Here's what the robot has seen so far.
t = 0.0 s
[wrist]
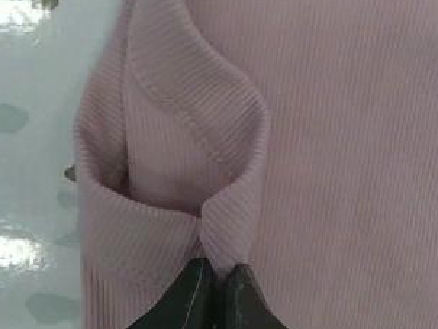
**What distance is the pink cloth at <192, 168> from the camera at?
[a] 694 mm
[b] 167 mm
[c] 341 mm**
b

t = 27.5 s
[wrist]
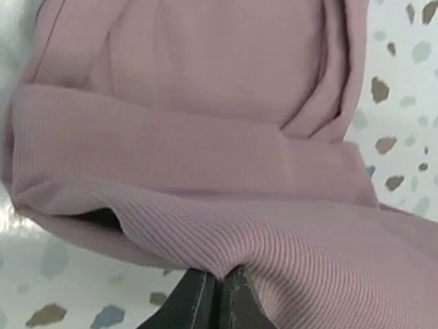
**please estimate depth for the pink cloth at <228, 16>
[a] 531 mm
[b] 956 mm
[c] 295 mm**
c

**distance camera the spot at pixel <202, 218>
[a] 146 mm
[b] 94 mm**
a

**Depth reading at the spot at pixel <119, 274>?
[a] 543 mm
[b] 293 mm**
b

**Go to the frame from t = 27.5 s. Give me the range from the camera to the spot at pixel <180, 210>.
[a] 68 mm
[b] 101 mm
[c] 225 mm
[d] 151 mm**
d

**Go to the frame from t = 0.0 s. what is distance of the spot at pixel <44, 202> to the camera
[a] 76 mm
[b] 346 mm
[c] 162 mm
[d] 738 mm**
c

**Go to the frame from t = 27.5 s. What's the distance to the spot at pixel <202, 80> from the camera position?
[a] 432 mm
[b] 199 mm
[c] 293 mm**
c

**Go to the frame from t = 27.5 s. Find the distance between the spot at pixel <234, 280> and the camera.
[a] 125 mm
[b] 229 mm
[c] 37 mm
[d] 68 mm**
a

